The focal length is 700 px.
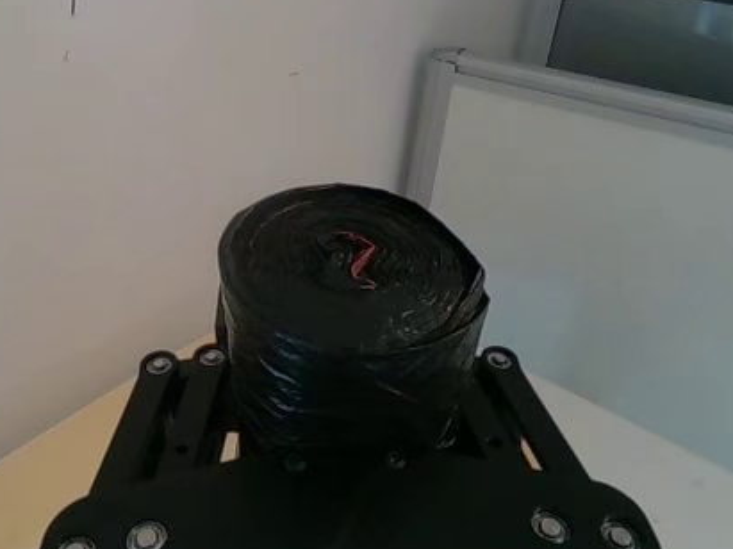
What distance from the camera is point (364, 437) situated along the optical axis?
12.8 centimetres

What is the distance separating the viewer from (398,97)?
0.746 metres

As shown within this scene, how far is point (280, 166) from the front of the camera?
61.4cm

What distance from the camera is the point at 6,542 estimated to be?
0.409m

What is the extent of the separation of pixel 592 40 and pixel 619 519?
95.3 cm

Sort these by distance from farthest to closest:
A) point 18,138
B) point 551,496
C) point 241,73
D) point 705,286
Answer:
point 705,286, point 241,73, point 18,138, point 551,496

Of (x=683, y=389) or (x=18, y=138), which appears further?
(x=683, y=389)

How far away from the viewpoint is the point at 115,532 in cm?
10.8

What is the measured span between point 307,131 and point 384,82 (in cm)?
12.5

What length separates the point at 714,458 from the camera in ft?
2.490

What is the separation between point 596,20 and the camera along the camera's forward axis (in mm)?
949

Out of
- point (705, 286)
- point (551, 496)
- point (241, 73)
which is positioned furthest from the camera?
point (705, 286)

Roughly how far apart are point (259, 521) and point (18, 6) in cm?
34.8

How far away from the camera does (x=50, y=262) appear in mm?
445

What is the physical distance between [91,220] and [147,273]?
7.6 cm

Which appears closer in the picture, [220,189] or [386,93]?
[220,189]

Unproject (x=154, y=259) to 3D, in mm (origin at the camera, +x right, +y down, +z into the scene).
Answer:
(-161, -12, 522)

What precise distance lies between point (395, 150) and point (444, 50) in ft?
0.395

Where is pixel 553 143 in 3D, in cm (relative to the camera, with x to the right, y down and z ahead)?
(18.7, -13.3, 71.5)

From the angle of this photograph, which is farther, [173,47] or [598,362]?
[598,362]

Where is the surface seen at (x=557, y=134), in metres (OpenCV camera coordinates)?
(0.190, -0.141, 0.709)

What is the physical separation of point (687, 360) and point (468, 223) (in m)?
0.260

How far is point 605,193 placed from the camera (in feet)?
2.320
